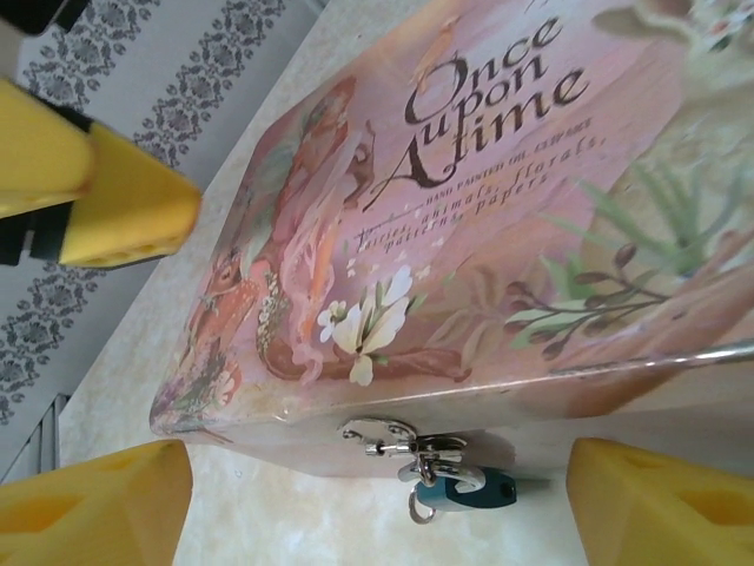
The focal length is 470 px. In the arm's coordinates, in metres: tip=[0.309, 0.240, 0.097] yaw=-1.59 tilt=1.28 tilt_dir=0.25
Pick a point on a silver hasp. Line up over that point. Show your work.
Silver hasp: at (389, 436)
Where the gripper would land: (564, 540)
Gap right in the image: about -0.008 m
Gap up in the image: about 0.012 m
Image right, in the arm's axes = (cos(yaw), sin(yaw)) = (cos(-1.59), sin(-1.59)) = (-0.019, -1.000)
Image up, in the arm's axes = (-sin(yaw), cos(yaw)) = (1.000, -0.019)
Move = gap right * image right + gap up * image up = -0.008 * (-0.019, -1.000) + 0.012 * (1.000, -0.019) = (0.012, 0.008) m
Target = tip + move = (0.309, 0.240) + (0.012, 0.008) = (0.321, 0.248) m
Length of the move = sqrt(0.012^2 + 0.008^2) = 0.014 m
Lined up to begin with (within 0.02 m)? 0.014 < 0.02, so yes
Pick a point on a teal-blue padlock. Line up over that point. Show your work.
Teal-blue padlock: at (469, 489)
Where the gripper would land: (564, 540)
Gap right in the image: about -0.014 m
Gap up in the image: about 0.011 m
Image right, in the arm's axes = (cos(yaw), sin(yaw)) = (cos(-1.59), sin(-1.59)) = (-0.019, -1.000)
Image up, in the arm's axes = (-sin(yaw), cos(yaw)) = (1.000, -0.019)
Move = gap right * image right + gap up * image up = -0.014 * (-0.019, -1.000) + 0.011 * (1.000, -0.019) = (0.011, 0.014) m
Target = tip + move = (0.309, 0.240) + (0.011, 0.014) = (0.320, 0.254) m
Length of the move = sqrt(0.011^2 + 0.014^2) = 0.018 m
Lined up to begin with (within 0.02 m)? 0.018 < 0.02, so yes
